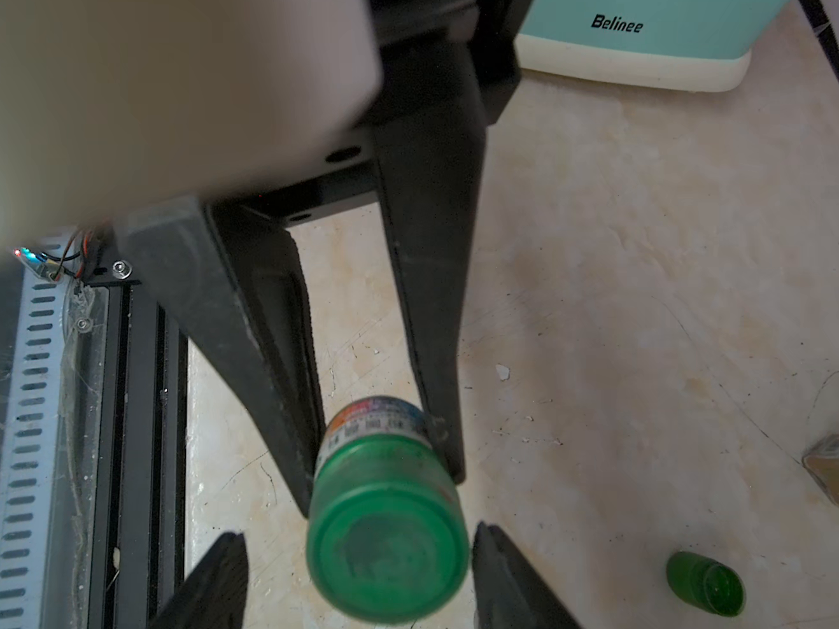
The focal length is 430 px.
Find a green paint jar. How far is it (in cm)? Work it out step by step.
Position in the image: (387, 547)
Opposite edges: (308, 528), (457, 494)
Size in pixels = sqrt((457 - 308)**2 + (528 - 494)**2) = 153 px
True size ~ 3.1 cm
Distance = focal length * true size / size in pixels = 430 * 3.1 / 153 = 8.7 cm
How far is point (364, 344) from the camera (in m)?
0.361
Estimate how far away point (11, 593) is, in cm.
29.6
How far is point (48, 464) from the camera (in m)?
0.320
